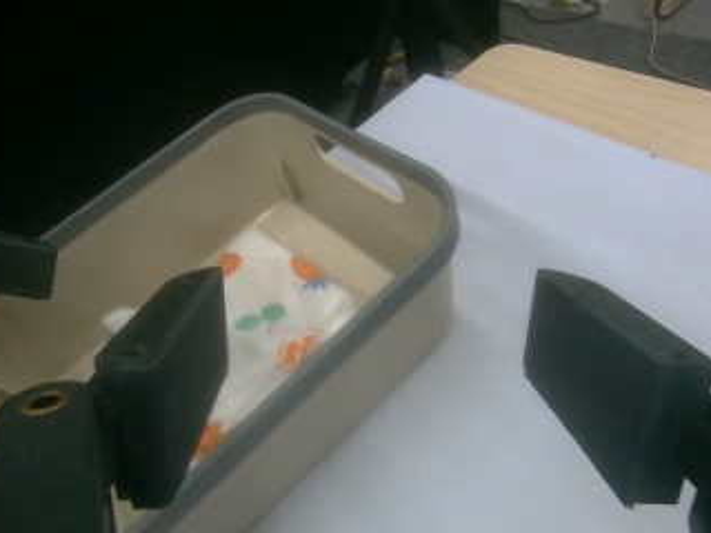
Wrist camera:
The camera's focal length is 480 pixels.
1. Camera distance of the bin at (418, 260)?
20.2 centimetres
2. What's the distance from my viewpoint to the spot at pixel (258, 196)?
36.1 centimetres
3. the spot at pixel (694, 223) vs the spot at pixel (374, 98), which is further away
the spot at pixel (374, 98)
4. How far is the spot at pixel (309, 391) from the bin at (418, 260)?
6.9 centimetres
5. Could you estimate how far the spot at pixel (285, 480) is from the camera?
23.1 centimetres
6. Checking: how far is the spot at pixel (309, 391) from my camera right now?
18.9 centimetres
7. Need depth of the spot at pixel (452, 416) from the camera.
24.8 centimetres
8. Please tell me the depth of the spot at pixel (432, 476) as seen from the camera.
23.4 centimetres
